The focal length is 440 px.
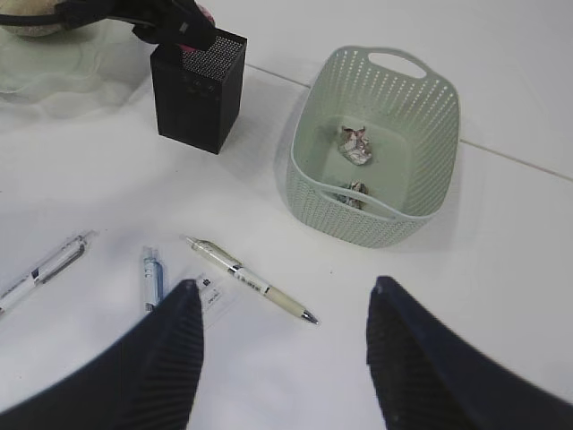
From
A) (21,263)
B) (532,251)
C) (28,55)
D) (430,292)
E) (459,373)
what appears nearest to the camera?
(459,373)

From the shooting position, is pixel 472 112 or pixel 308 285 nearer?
pixel 308 285

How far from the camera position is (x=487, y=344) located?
0.420m

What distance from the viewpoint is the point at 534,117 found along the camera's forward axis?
0.618m

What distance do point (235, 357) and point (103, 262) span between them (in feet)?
0.492

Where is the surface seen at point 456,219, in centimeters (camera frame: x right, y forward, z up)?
(19.1, 49.9, -2.4)

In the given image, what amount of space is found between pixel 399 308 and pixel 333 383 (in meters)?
0.312

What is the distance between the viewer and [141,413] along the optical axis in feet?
0.230

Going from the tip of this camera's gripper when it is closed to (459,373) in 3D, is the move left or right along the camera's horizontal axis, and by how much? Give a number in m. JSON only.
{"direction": "right", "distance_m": 0.030}

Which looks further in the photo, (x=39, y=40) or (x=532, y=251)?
(x=39, y=40)

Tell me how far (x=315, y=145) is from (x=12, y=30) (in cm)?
38.4

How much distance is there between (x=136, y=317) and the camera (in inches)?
15.07

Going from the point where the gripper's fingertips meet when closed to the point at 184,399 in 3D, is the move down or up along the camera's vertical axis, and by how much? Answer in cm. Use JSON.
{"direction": "down", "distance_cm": 2.0}

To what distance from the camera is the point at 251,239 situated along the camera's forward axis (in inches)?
17.40

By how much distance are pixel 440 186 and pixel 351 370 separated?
0.189 metres

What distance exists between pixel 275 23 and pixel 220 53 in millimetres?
238

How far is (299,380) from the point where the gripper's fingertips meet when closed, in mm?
285

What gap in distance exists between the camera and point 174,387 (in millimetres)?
90

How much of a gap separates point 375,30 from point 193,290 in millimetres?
651

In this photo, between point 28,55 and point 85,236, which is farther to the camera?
point 28,55

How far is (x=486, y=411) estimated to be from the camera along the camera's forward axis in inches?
2.46

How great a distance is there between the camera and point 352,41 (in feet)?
2.136

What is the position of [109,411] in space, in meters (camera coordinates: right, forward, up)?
(-0.025, 0.063, -0.031)

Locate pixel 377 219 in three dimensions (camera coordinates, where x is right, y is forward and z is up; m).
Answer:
(0.080, 0.390, -0.020)

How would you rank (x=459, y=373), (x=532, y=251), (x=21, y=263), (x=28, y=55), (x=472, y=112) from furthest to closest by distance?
1. (x=472, y=112)
2. (x=28, y=55)
3. (x=532, y=251)
4. (x=21, y=263)
5. (x=459, y=373)

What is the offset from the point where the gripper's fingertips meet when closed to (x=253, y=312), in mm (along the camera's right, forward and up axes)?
(-30, 280, -79)

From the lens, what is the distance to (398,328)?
9.3 cm
